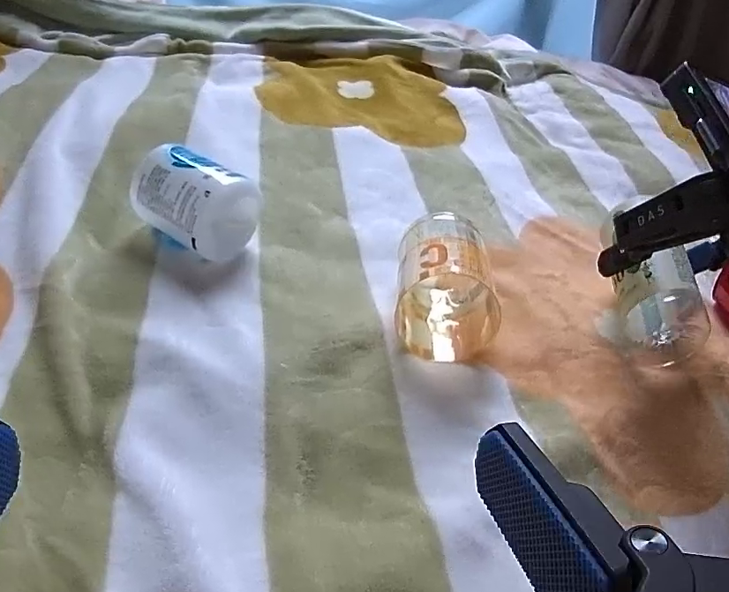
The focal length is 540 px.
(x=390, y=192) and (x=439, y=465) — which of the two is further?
(x=390, y=192)

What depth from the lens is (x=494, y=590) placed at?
0.208 meters

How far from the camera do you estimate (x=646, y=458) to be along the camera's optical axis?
0.287 m

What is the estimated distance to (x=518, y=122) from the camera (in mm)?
651

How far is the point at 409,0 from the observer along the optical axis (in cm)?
106.4

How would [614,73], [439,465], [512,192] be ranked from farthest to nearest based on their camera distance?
[614,73]
[512,192]
[439,465]

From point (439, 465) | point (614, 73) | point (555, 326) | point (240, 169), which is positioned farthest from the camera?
point (614, 73)

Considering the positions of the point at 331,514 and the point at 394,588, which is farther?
the point at 331,514

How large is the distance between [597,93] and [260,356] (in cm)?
68.1

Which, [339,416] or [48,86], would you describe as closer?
[339,416]

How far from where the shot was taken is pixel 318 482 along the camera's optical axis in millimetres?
240

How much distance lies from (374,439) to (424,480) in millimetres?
33

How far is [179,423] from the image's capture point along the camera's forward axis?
249mm

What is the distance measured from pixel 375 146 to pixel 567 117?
0.315m

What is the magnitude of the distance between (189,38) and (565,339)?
606mm

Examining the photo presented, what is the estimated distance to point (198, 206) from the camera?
337 millimetres

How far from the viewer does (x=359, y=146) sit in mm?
535

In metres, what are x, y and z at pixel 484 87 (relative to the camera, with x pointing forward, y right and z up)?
(0.712, 0.176, 0.284)

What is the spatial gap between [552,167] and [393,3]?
0.682m

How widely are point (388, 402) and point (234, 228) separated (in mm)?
153

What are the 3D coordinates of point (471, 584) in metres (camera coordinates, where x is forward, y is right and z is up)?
(0.209, 0.052, -0.122)

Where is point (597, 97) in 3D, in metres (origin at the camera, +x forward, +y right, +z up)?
(0.714, 0.354, 0.280)

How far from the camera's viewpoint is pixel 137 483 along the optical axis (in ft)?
0.708
